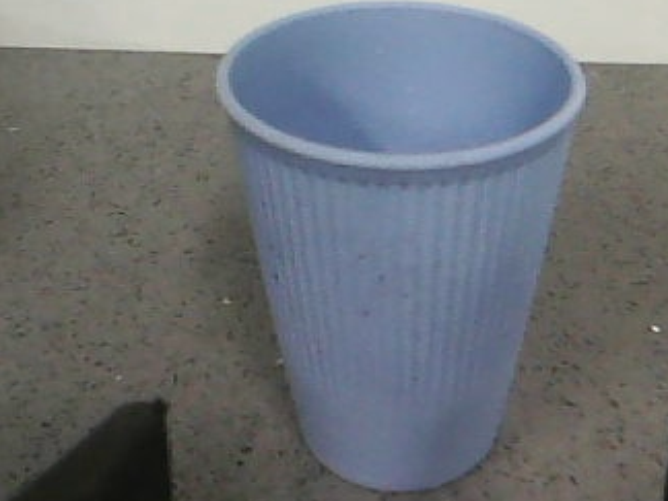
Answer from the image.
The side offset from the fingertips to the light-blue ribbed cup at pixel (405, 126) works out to 0.005m left.
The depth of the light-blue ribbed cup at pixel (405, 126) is 0.253m.
